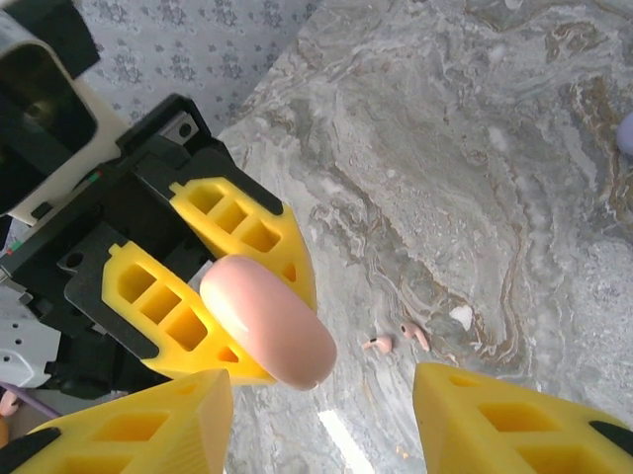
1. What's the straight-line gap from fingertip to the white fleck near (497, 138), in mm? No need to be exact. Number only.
363
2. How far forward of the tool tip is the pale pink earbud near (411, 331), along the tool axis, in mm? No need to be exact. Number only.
210
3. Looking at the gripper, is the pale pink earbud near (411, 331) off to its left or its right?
right
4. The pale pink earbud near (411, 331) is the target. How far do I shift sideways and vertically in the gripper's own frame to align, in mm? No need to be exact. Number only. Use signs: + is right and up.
85, -154
